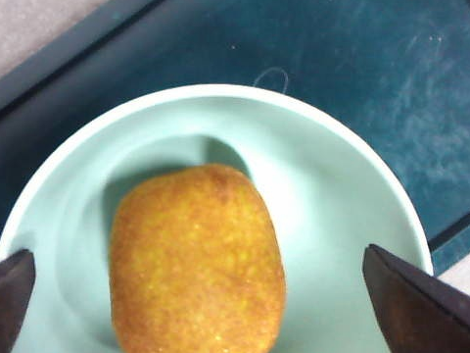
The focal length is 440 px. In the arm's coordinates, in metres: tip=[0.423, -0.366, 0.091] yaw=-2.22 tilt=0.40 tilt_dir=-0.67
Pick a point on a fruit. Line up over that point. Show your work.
Fruit: at (196, 253)
Going straight down, the gripper lands at: (204, 254)
Error right in the picture ≈ -0.002 m
Error up in the picture ≈ 0.000 m
Picture right, in the arm's axes = (cos(yaw), sin(yaw)) = (cos(-2.22), sin(-2.22)) = (-0.605, -0.797)
Picture up, in the arm's axes = (-sin(yaw), cos(yaw)) = (0.797, -0.605)
Move = error right × picture right + error up × picture up = -0.002 × (-0.605, -0.797) + 0.000 × (0.797, -0.605) = (0.001, 0.002) m
Goal = tip + move = (0.423, -0.366) + (0.001, 0.002) = (0.424, -0.364) m
Distance to move = √(0.001² + 0.002²) = 0.002 m
Already lined up (within 0.02 m)? 0.002 < 0.02, so yes
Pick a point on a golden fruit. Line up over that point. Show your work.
Golden fruit: at (196, 275)
Going straight down, the gripper lands at: (204, 254)
Error right in the picture ≈ -0.002 m
Error up in the picture ≈ -0.005 m
Picture right, in the arm's axes = (cos(yaw), sin(yaw)) = (cos(-2.22), sin(-2.22)) = (-0.605, -0.797)
Picture up, in the arm's axes = (-sin(yaw), cos(yaw)) = (0.797, -0.605)
Move = error right × picture right + error up × picture up = -0.002 × (-0.605, -0.797) + (-0.005) × (0.797, -0.605) = (-0.003, 0.005) m
Goal = tip + move = (0.423, -0.366) + (-0.003, 0.005) = (0.420, -0.361) m
Distance to move = √((-0.003)² + 0.005²) = 0.006 m
Already lined up (within 0.02 m)? 0.006 < 0.02, so yes
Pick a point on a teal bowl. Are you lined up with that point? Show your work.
Teal bowl: at (331, 182)
Going straight down, the gripper lands at: (204, 254)
Error right in the picture ≈ 0.046 m
Error up in the picture ≈ 0.020 m
Picture right, in the arm's axes = (cos(yaw), sin(yaw)) = (cos(-2.22), sin(-2.22)) = (-0.605, -0.797)
Picture up, in the arm's axes = (-sin(yaw), cos(yaw)) = (0.797, -0.605)
Move = error right × picture right + error up × picture up = 0.046 × (-0.605, -0.797) + 0.020 × (0.797, -0.605) = (-0.012, -0.049) m
Goal = tip + move = (0.423, -0.366) + (-0.012, -0.049) = (0.411, -0.415) m
Distance to move = √((-0.012)² + (-0.049)²) = 0.050 m
Lined up (within 0.02 m)? 0.050 ≥ 0.02, so no
